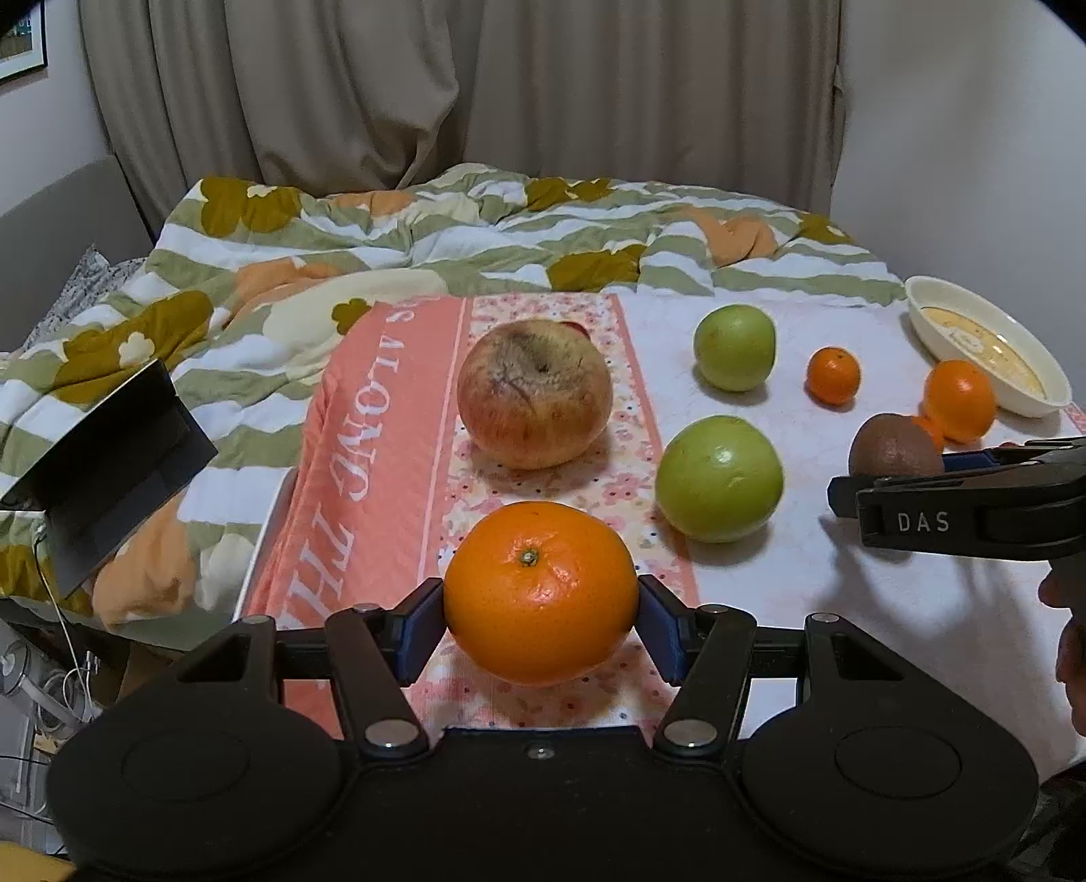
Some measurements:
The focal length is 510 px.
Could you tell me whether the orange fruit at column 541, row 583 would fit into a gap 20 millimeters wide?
no
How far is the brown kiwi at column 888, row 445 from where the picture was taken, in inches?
7.9 inches
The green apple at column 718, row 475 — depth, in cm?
19.2 centimeters
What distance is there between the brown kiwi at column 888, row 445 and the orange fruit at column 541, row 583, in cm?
18.5 centimeters
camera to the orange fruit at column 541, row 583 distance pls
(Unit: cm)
12.8 centimeters
